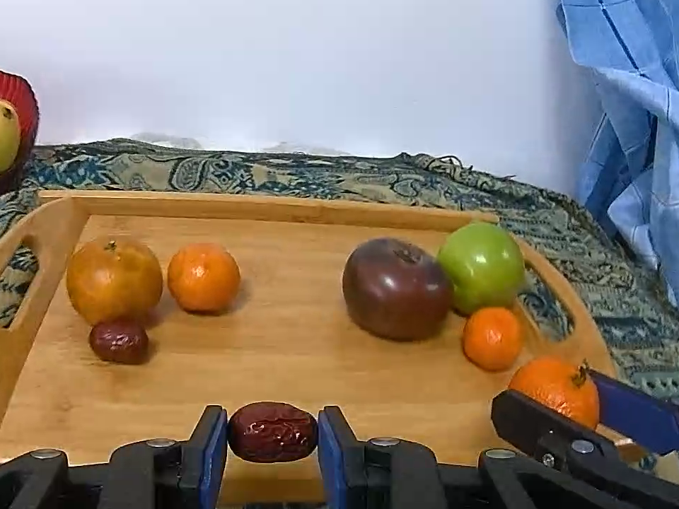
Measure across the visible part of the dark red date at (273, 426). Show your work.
Physical size: about 1.7 cm
Edges: (273, 401), (273, 463)
Size in the image = 463 - 401 = 62 px
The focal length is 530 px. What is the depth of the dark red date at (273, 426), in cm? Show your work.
Depth = focal length * physical size / size in the image = 530 * 1.7 / 62 = 14.5 cm
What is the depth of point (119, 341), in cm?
25.7
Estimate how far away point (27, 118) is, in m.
0.470
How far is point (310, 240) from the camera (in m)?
0.390
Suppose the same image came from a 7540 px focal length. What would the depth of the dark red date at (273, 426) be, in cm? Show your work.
Depth = focal length * physical size / size in the image = 7540 * 1.7 / 62 = 206.7 cm
